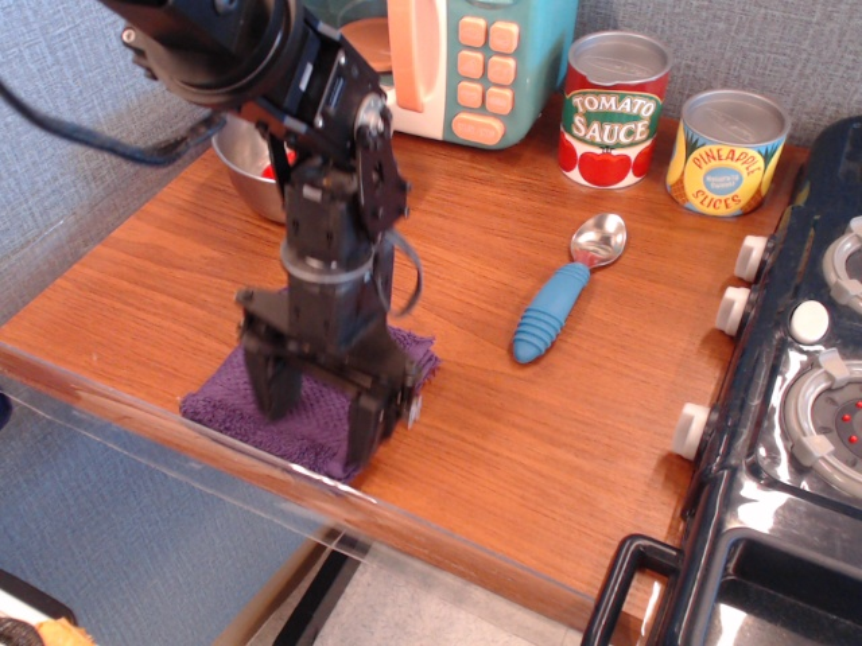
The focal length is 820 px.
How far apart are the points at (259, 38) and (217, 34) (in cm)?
1.3
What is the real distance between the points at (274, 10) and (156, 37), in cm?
3.5
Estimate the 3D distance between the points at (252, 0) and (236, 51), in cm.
1.5
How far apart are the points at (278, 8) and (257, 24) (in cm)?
0.8
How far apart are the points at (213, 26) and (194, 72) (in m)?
0.020
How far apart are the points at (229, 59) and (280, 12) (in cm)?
2.0
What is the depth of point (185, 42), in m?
0.229
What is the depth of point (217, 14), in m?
0.214
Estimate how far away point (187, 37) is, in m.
0.223
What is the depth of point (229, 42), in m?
0.222
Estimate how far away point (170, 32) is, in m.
0.224
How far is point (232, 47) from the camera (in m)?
0.223
